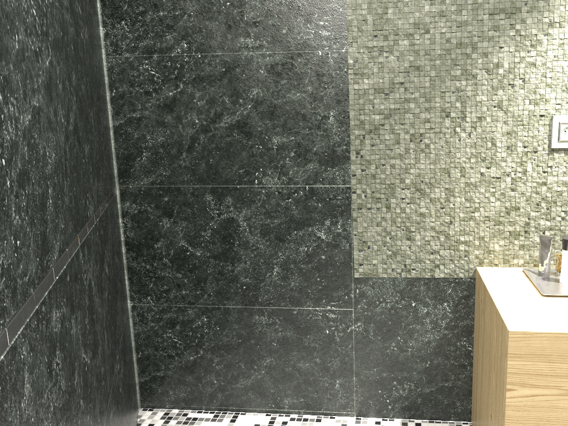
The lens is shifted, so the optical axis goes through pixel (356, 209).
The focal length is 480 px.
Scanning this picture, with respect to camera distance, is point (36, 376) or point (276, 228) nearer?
point (36, 376)

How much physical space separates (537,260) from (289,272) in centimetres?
106

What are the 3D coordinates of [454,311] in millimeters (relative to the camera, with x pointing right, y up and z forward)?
(421, -442, 2101)

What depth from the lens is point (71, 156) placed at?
118 centimetres

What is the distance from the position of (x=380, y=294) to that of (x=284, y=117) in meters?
0.86

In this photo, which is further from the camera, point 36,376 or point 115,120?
point 115,120

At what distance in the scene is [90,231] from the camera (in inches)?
53.6

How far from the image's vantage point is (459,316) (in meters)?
2.10

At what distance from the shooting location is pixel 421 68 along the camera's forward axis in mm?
1930

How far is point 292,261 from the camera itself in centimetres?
213

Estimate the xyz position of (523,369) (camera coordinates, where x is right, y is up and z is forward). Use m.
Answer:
(0.50, -0.48, 1.45)

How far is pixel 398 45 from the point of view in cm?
192

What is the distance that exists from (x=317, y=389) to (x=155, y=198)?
1123 mm

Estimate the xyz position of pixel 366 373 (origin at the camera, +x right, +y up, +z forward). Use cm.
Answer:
(4, -74, 219)

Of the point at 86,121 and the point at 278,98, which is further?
the point at 278,98

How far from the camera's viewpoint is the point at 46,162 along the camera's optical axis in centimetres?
93

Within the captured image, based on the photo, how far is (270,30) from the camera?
1.96 metres

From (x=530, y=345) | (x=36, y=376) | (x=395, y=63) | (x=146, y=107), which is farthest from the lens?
(x=146, y=107)

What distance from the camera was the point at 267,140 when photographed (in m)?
2.04

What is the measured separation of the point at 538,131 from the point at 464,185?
1.18 ft

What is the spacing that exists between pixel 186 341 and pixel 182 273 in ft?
1.09

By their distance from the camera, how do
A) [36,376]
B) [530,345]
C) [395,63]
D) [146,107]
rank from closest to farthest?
[36,376] < [530,345] < [395,63] < [146,107]

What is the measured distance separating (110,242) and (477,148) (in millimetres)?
1454
